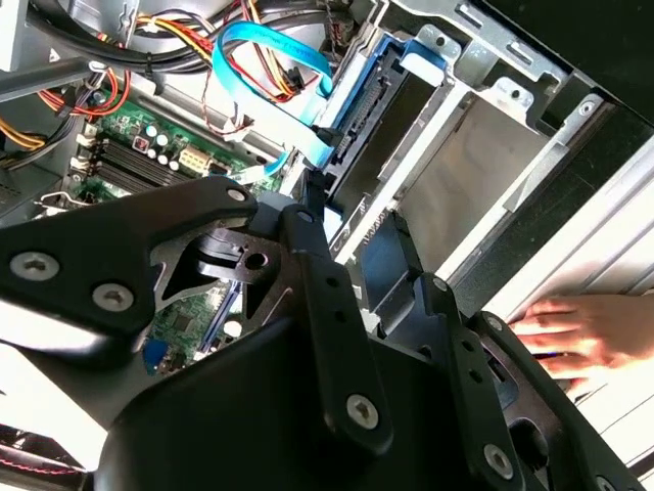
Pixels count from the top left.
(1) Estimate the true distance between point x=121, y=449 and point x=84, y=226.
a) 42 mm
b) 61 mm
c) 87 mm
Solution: a
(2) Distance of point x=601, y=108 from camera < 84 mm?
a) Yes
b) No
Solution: b
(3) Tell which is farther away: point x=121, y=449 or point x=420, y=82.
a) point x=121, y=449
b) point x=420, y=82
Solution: b
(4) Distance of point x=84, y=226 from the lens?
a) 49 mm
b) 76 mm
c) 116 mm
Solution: b
